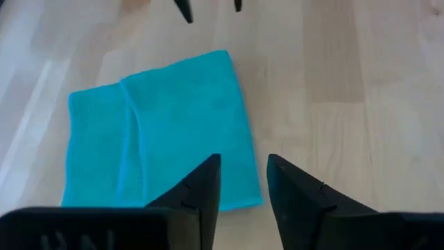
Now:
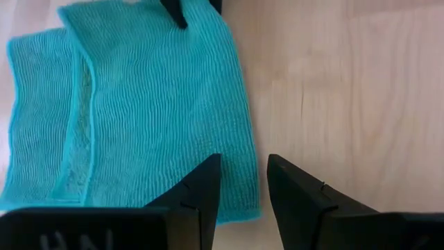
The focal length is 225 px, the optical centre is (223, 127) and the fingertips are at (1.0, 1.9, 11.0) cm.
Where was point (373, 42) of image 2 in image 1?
[325, 120]
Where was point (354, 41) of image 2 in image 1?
[314, 118]
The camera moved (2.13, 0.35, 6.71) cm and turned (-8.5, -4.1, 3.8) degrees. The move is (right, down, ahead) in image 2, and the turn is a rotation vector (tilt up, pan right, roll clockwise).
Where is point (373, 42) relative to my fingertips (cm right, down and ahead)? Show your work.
Same point in image 1: (325, 120)
Lens distortion: small
Without the rotation = (325, 120) rotated by (8.5, 4.1, -3.8) degrees = (345, 78)
Disparity in y = 78 - 42 = 36 px
Pixels from centre = 78 - 127 = -49 px
Depth = (focal length * move down - pixels from centre * move ahead) / disparity = (225 * 0.35 - (-49) * 6.71) / 36 = (78.75 - (-328.79)) / 36 = 407.54 / 36 = 11.3 cm
Right of the camera = (x - centre x) * depth / focal length = (373 - 223) * 11.3 / 225 = 7.5 cm
Down from the camera = (y - centre y) * depth / focal length = (42 - 127) * 11.3 / 225 = -4.3 cm
Offset = (right, down, depth) - fingertips = (7.5, -4.3, 11.3) - (1.0, 1.9, 11.0) = (6.5, -6.2, 0.3) cm
Between the fingers? no
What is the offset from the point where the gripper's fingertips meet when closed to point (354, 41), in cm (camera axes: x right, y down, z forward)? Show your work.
Same point in image 1: (314, 118)
Lens distortion: small
Without the rotation = (314, 118) rotated by (8.5, 4.1, -3.8) degrees = (333, 76)
Disparity in y = 76 - 41 = 35 px
Pixels from centre = 76 - 127 = -51 px
Depth = (focal length * move down - pixels from centre * move ahead) / disparity = (225 * 0.35 - (-51) * 6.71) / 35 = (78.75 - (-342.21)) / 35 = 420.96 / 35 = 12.0 cm
Right of the camera = (x - centre x) * depth / focal length = (354 - 223) * 12.0 / 225 = 7.0 cm
Down from the camera = (y - centre y) * depth / focal length = (41 - 127) * 12.0 / 225 = -4.6 cm
Offset = (right, down, depth) - fingertips = (7.0, -4.6, 12.0) - (1.0, 1.9, 11.0) = (6.0, -6.5, 1.0) cm
Between the fingers? no
